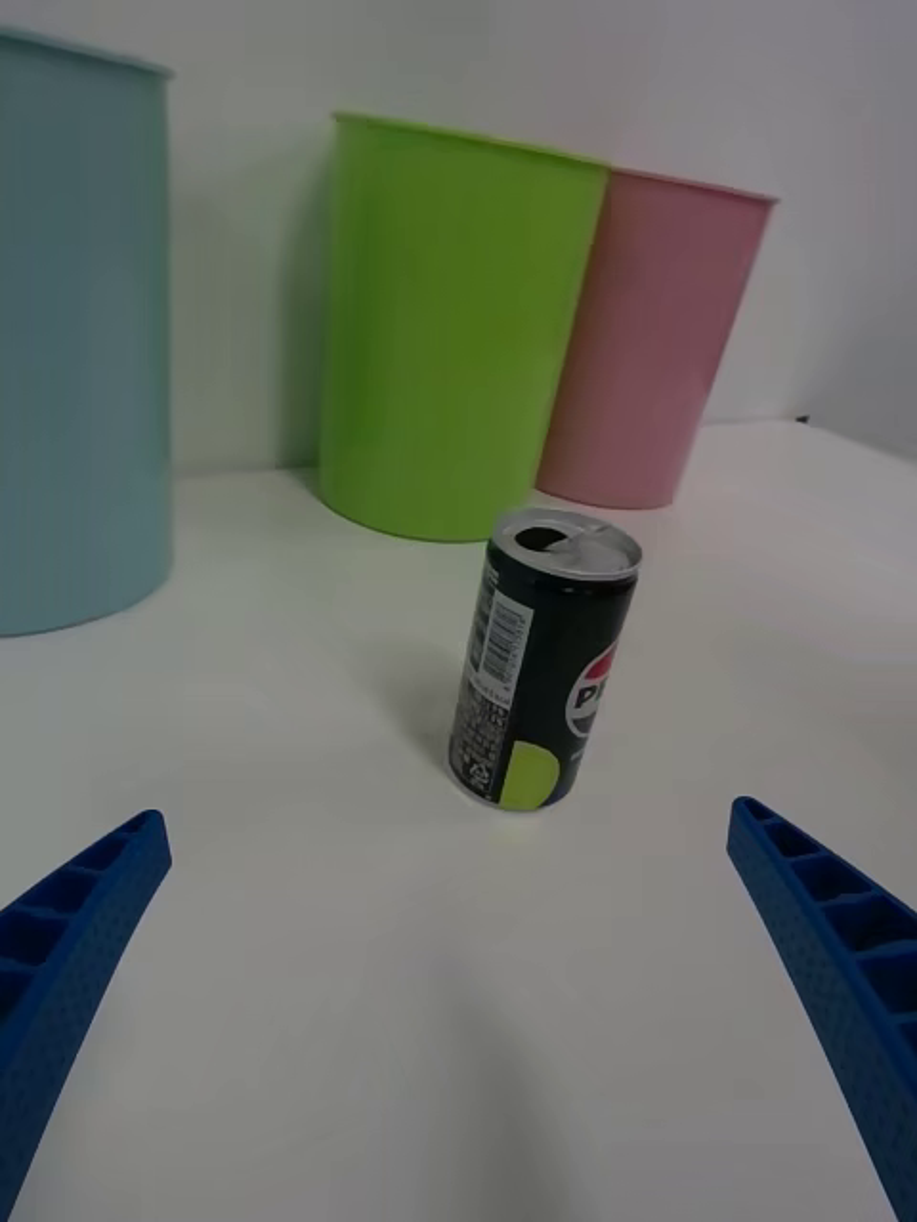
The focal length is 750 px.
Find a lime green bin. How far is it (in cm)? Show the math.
Location: (453, 298)
Edge pixels: (396, 534), (473, 138)
Apparent size = sqrt((473 - 396)^2 + (534 - 138)^2) = 403 px
Real size ≈ 21.8 cm
Depth = focal length * real size / apparent size = 750 * 21.8 / 403 = 40.6 cm
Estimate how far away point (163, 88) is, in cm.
28.5
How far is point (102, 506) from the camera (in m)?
0.33
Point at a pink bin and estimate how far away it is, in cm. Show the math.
Location: (663, 287)
Edge pixels: (615, 507), (693, 184)
Apparent size = sqrt((693 - 615)^2 + (507 - 184)^2) = 332 px
Real size ≈ 21.8 cm
Depth = focal length * real size / apparent size = 750 * 21.8 / 332 = 49.2 cm
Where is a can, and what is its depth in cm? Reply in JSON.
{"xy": [549, 617], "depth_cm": 24.4}
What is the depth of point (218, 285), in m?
0.46
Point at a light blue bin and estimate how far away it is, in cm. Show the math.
Location: (85, 210)
Edge pixels: (85, 50), (85, 619)
Apparent size = 619 - 50 = 569 px
Real size ≈ 21.8 cm
Depth = focal length * real size / apparent size = 750 * 21.8 / 569 = 28.7 cm
